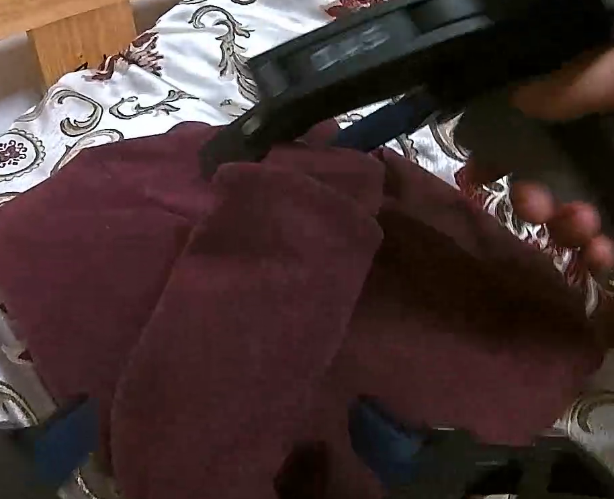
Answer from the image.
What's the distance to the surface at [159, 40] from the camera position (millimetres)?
Around 437 millimetres.
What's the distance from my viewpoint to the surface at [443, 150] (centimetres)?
Around 34.4 centimetres.
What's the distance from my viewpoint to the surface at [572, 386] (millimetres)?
Around 214 millimetres.
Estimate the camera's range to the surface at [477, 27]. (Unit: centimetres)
Around 13.9 centimetres.
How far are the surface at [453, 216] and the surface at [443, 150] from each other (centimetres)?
Around 7.5 centimetres.
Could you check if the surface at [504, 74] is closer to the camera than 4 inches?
No.
